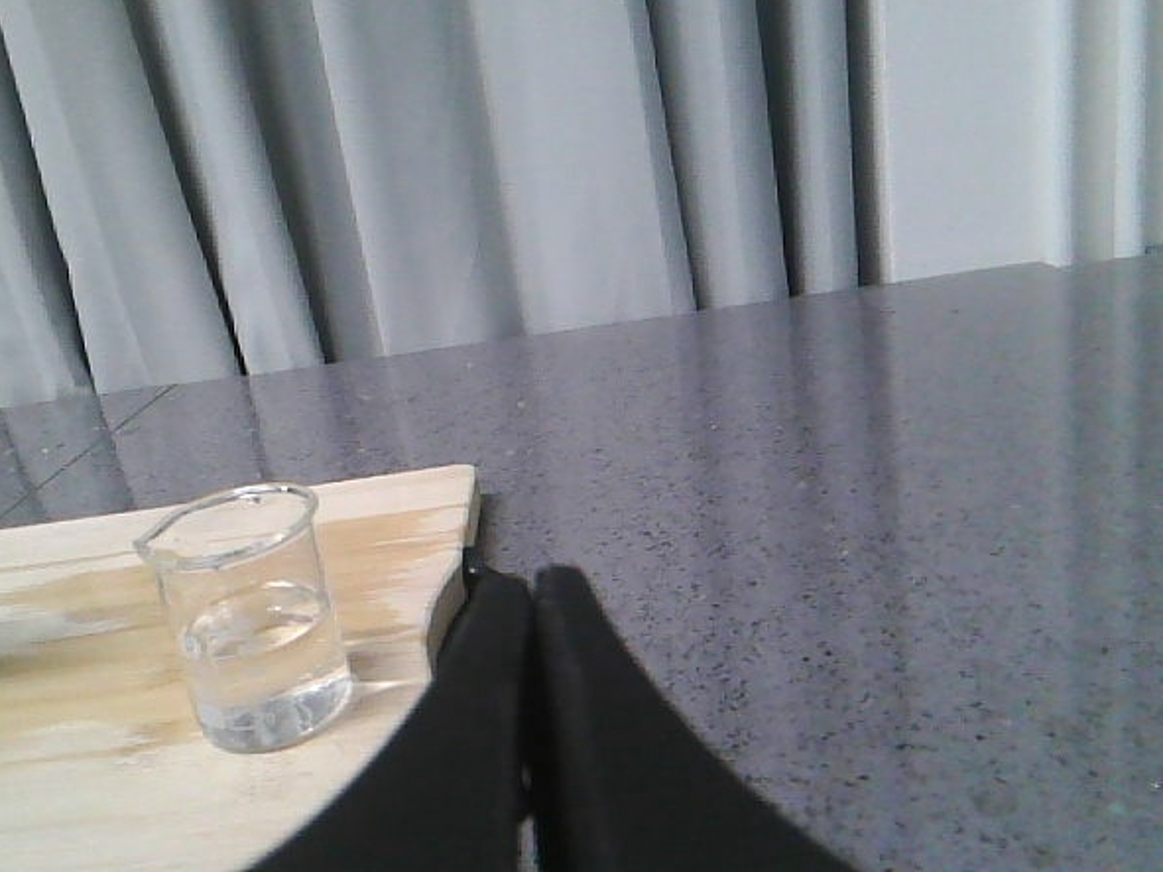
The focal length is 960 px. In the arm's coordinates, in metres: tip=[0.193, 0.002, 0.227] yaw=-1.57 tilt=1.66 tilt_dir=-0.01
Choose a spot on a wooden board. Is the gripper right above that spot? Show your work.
Wooden board: pixel (58, 752)
Going straight down, the gripper lands: below the picture
Gap right in the picture: about -0.159 m
Gap up in the picture: about 0.139 m
Picture right, in the arm's axes = (cos(yaw), sin(yaw)) = (cos(-1.57), sin(-1.57)) = (0.001, -1.000)
Picture up, in the arm's axes = (-sin(yaw), cos(yaw)) = (1.000, 0.001)
Move = gap right * picture right + gap up * picture up = -0.159 * (0.001, -1.000) + 0.139 * (1.000, 0.001) = (0.139, 0.159) m
Target = tip + move = (0.193, 0.002) + (0.139, 0.159) = (0.332, 0.161) m
Distance to move = sqrt(0.139^2 + 0.159^2) = 0.211 m
Lined up (within 0.02 m)? 0.211 >= 0.02, so no
